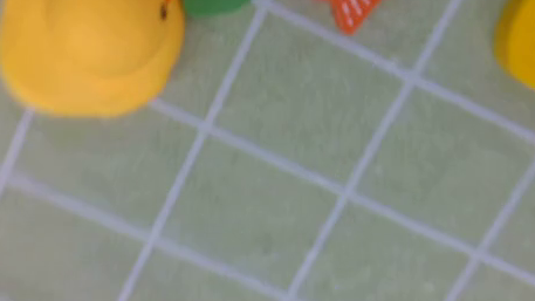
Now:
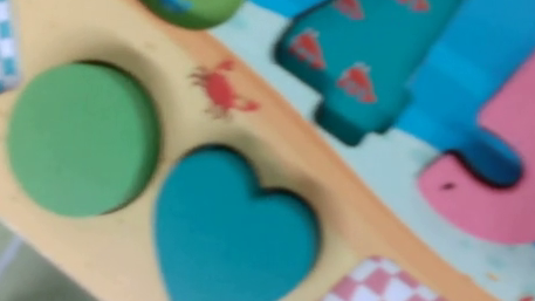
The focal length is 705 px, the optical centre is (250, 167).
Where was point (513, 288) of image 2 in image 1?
out of view
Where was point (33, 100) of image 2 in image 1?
out of view
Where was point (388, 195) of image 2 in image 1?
out of view
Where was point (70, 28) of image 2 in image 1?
out of view
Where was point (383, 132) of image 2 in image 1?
out of view
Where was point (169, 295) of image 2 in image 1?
out of view
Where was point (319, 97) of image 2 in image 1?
out of view
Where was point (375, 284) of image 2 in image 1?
out of view
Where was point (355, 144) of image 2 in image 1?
out of view
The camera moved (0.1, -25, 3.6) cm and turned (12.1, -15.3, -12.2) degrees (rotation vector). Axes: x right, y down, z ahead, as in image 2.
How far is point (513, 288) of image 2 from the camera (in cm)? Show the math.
Same point in image 1: out of view, so can't triangulate
Depth ≈ 14.0 cm
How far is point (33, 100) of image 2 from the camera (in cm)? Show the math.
Same point in image 1: out of view, so can't triangulate
Depth ≈ 15.6 cm
